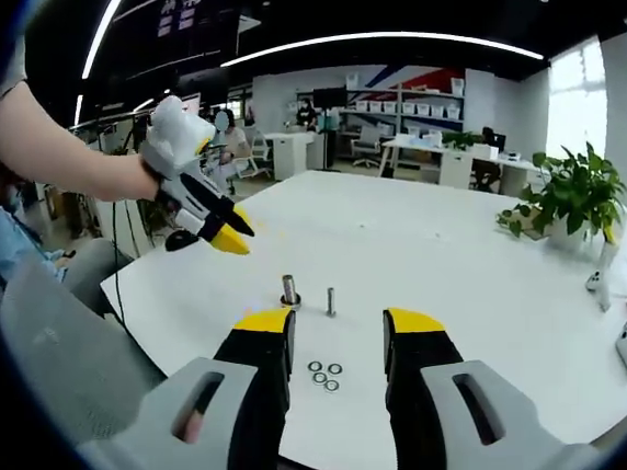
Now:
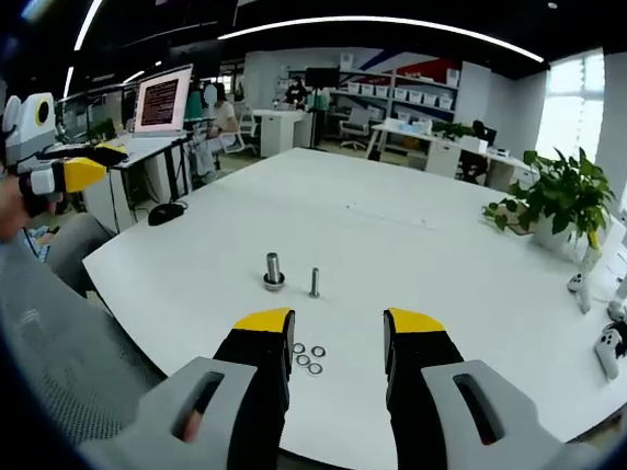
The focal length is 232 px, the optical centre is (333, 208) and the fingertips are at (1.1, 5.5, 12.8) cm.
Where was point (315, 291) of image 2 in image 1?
[331, 311]
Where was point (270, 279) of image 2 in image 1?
[287, 301]
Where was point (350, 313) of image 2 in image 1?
[365, 330]
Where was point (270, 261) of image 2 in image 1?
[286, 282]
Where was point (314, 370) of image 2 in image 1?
[331, 387]
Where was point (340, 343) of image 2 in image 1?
[356, 360]
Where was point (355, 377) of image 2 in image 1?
[371, 392]
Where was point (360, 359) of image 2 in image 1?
[372, 373]
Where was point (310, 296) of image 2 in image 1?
[327, 315]
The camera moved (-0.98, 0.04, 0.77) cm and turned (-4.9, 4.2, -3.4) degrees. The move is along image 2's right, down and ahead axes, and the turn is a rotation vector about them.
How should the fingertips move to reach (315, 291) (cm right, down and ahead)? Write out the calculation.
Match in image 1: (331, 311)
Lens distortion: small
Corrected for the turn = (331, 311) rotated by (4.9, -4.2, 3.4) degrees = (309, 288)
Shift in x = 309 - 315 = -6 px, too small to triangulate
Estimated depth ≈ 35.7 cm
Right of the camera ≈ -2.9 cm
Down from the camera ≈ 13.5 cm
Offset = (right, down, depth) - fingertips = (-2.9, 13.5, 35.7) - (1.1, 5.5, 12.8) = (-4.0, 8.0, 22.9) cm
Is that point where the fingertips would close? no
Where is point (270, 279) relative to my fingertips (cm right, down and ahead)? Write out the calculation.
Match in image 1: (287, 301)
Lens distortion: small
Corrected for the turn = (287, 301) rotated by (4.9, -4.2, 3.4) degrees = (266, 277)
Shift in x = 266 - 270 = -4 px, too small to triangulate
Estimated depth ≈ 36.1 cm
Right of the camera ≈ -10.5 cm
Down from the camera ≈ 11.8 cm
Offset = (right, down, depth) - fingertips = (-10.5, 11.8, 36.1) - (1.1, 5.5, 12.8) = (-11.6, 6.3, 23.3) cm
Is that point where the fingertips would close? no
